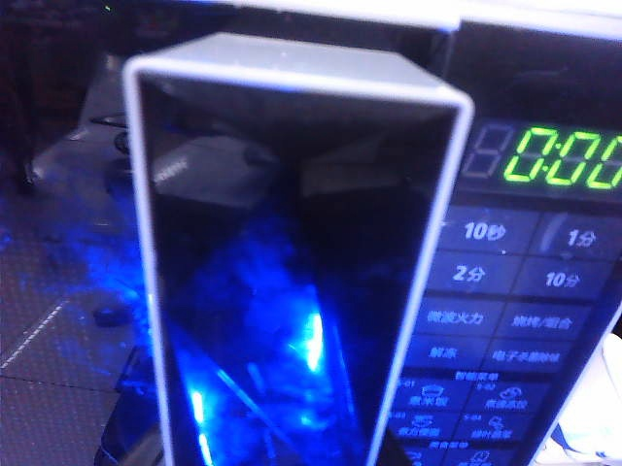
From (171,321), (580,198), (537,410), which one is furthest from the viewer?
(537,410)

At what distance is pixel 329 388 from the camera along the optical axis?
6.8 centimetres

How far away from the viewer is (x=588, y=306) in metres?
0.137

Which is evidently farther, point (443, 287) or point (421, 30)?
point (443, 287)

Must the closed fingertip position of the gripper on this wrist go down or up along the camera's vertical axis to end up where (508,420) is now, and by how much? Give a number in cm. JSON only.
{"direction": "down", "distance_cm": 3.1}

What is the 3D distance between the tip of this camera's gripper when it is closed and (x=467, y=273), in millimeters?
67

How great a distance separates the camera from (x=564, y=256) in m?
0.127

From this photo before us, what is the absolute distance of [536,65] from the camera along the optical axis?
0.102 metres

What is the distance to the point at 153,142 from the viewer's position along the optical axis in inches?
1.94

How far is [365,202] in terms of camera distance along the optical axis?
0.177 ft

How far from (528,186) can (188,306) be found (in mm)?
95

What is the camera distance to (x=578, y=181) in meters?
0.116

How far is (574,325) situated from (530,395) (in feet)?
0.103

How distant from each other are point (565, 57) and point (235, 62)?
0.085 meters

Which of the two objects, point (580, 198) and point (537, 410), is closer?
point (580, 198)

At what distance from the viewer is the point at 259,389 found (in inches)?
2.65

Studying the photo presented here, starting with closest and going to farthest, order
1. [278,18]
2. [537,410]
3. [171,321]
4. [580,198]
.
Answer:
[171,321] → [278,18] → [580,198] → [537,410]

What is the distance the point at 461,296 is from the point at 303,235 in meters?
0.092

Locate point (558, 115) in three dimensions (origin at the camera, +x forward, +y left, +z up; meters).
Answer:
(0.107, -0.058, 0.028)

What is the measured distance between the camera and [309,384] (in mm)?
67

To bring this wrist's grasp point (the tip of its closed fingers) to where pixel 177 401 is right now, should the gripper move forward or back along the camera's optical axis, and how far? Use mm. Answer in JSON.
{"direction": "back", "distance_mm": 28}

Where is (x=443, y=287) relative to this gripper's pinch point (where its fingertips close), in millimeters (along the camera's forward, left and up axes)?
(36, -47, 20)

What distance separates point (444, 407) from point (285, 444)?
3.87 inches

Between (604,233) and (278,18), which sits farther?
(604,233)

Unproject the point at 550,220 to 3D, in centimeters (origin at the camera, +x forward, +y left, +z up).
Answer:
(12.2, -6.4, 0.3)

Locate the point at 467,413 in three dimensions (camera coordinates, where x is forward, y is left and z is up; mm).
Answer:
(156, -53, -64)
